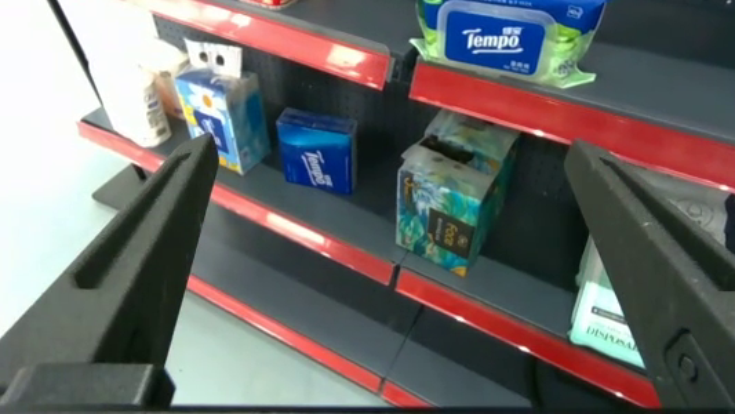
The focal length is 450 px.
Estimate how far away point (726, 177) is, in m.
0.39
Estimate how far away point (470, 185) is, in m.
0.64
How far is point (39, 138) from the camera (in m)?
2.07
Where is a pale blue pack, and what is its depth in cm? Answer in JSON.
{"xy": [221, 102], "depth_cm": 85.7}
